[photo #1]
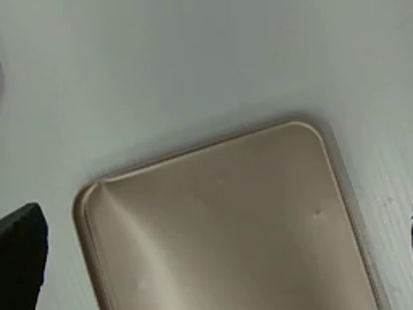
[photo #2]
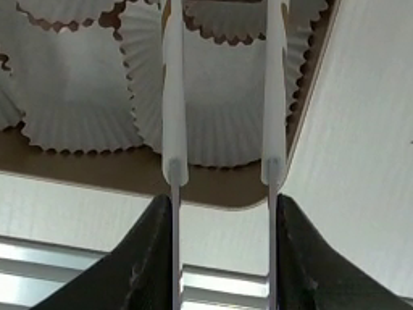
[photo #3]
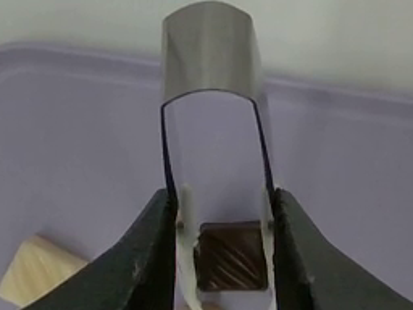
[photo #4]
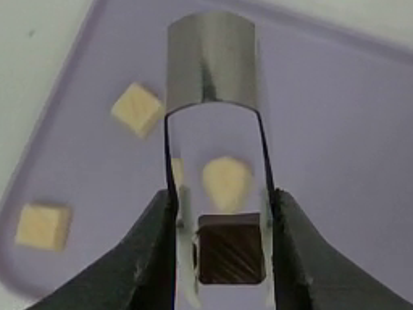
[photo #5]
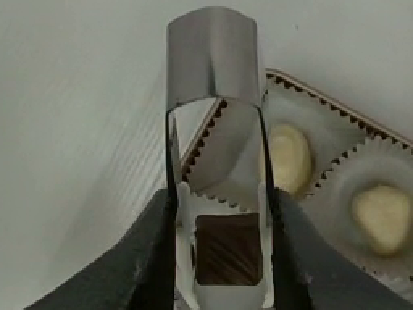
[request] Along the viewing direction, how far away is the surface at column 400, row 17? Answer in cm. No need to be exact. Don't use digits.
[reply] thirty-two centimetres
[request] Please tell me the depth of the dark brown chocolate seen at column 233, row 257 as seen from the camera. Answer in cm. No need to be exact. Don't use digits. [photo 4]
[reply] fifteen centimetres
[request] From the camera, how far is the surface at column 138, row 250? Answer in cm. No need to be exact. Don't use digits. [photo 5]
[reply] eleven centimetres
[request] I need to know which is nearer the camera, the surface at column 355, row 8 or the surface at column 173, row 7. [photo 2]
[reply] the surface at column 173, row 7
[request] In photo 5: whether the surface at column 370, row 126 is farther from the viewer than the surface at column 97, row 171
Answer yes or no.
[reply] no
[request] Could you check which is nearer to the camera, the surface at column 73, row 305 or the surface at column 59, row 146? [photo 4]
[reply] the surface at column 73, row 305
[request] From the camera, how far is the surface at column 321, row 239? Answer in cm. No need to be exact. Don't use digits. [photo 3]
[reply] twelve centimetres
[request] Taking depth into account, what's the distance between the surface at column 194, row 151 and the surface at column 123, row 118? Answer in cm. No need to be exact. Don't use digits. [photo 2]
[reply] three centimetres
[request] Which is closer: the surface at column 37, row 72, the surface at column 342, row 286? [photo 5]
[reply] the surface at column 342, row 286
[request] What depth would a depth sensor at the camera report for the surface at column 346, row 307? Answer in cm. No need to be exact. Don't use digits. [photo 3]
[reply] nine centimetres
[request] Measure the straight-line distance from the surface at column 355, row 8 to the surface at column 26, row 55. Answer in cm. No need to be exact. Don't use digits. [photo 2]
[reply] fourteen centimetres
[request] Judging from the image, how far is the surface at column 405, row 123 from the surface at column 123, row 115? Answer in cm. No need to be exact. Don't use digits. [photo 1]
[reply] nineteen centimetres
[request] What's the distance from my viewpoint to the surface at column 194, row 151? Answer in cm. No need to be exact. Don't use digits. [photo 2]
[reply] twenty-seven centimetres
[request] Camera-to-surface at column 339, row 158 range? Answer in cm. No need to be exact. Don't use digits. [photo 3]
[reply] twenty-five centimetres
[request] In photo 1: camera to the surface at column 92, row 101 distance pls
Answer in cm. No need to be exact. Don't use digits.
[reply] forty-five centimetres
